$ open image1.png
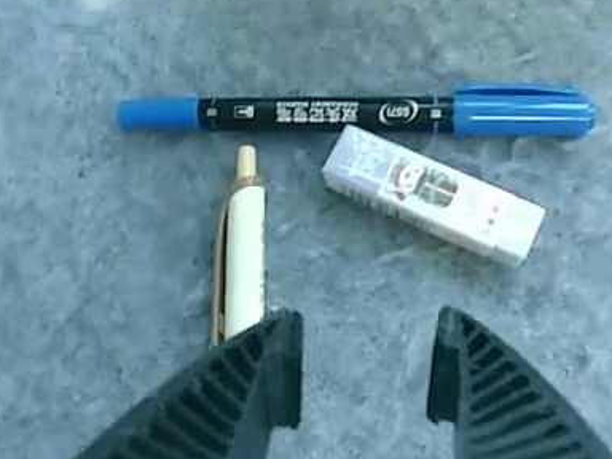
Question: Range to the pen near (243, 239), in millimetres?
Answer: 206 mm

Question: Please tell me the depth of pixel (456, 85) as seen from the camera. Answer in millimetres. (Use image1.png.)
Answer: 218 mm

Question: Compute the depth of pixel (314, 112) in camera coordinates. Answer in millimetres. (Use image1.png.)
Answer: 212 mm

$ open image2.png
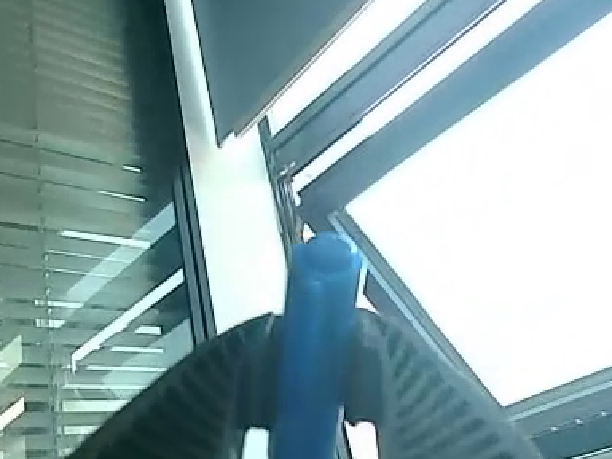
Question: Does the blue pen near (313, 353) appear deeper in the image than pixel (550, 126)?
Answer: No

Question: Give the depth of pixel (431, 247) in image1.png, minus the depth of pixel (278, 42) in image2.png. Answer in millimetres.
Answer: -754 mm

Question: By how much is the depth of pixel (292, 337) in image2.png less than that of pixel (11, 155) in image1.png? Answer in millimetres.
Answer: 110 mm

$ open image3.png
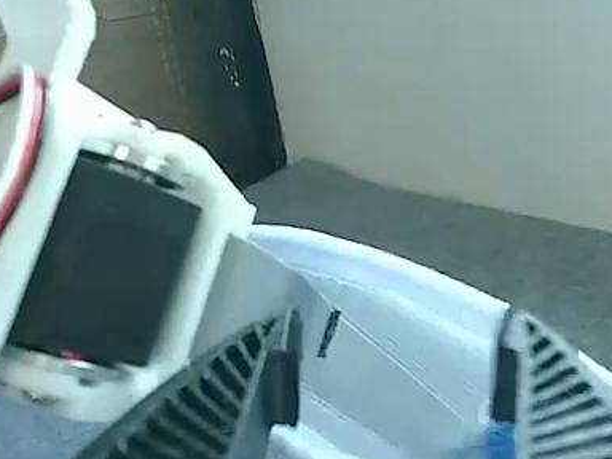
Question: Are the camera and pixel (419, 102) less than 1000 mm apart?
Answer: Yes

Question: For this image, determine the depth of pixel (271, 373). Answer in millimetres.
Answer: 118 mm

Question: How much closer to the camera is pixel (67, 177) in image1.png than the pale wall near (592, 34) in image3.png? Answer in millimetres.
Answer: 231 mm

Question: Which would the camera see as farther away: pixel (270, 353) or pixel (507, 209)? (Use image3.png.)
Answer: Pixel (507, 209)

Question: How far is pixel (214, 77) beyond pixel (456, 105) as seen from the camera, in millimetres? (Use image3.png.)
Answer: 159 mm

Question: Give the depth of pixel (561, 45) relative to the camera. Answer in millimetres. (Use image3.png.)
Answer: 478 mm

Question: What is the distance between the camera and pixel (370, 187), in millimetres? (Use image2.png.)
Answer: 1095 mm

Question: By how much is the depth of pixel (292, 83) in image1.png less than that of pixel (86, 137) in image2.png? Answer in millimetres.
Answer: 729 mm

